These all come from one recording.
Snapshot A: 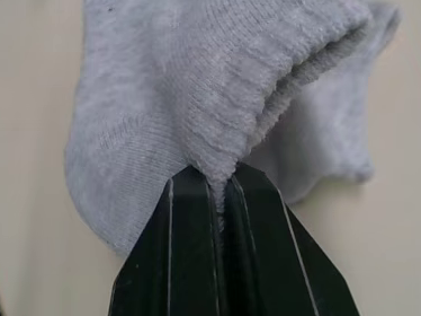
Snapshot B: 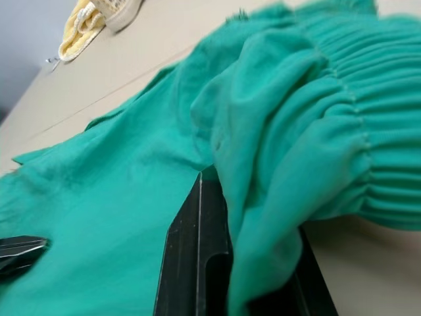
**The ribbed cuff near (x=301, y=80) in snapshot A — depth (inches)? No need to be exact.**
3 inches

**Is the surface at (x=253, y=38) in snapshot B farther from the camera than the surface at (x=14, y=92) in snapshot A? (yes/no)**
No

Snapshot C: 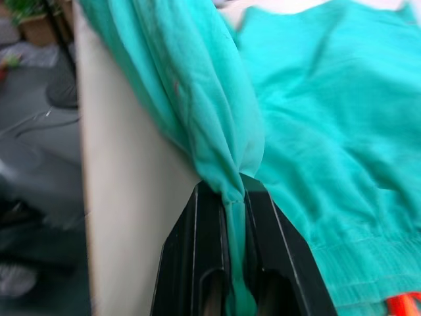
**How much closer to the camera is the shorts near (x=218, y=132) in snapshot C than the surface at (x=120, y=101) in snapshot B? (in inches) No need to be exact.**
8 inches

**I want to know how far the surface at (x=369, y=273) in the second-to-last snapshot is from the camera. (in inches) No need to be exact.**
3 inches

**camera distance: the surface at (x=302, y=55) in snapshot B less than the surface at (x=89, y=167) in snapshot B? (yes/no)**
Yes

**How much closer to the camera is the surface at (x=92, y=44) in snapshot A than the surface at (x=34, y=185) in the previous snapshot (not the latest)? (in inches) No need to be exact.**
3 inches

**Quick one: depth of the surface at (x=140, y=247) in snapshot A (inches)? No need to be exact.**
3 inches

